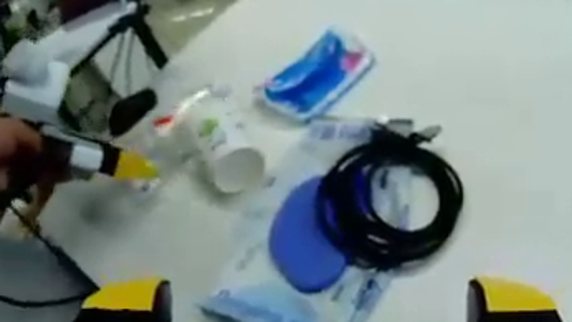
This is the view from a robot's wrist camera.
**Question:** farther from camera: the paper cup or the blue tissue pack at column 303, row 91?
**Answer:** The blue tissue pack is the more distant one.

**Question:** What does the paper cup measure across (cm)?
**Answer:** I'd say 5.1 centimetres.

